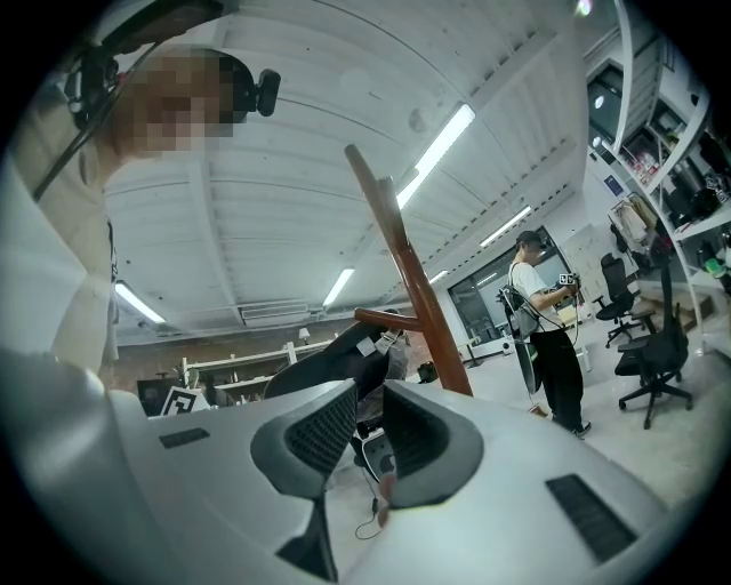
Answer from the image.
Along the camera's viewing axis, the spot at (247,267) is 213.0 centimetres out.
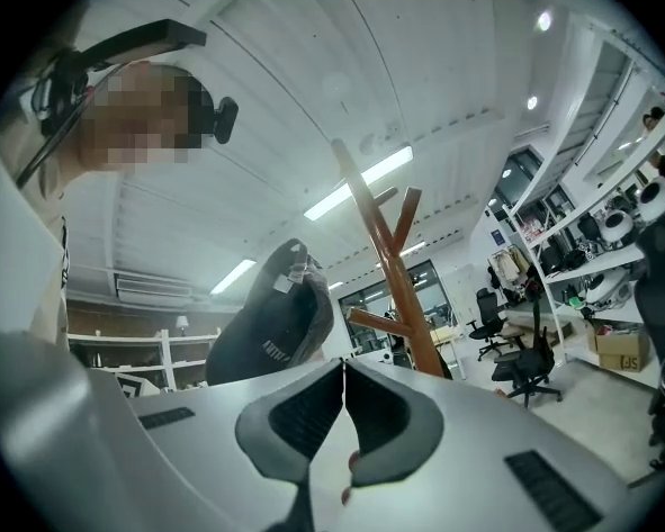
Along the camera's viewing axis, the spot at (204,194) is 144.0 centimetres out.
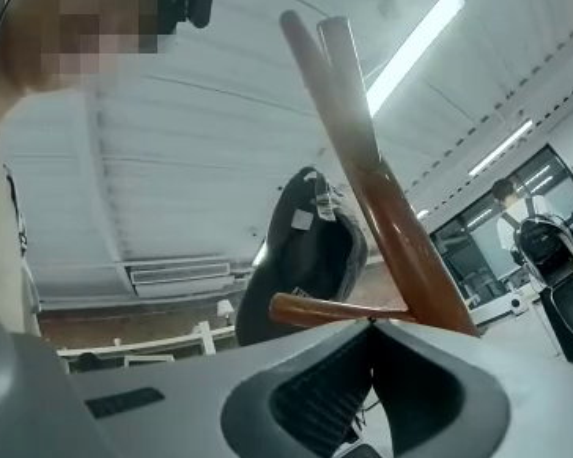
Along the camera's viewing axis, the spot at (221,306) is 324.8 centimetres out.
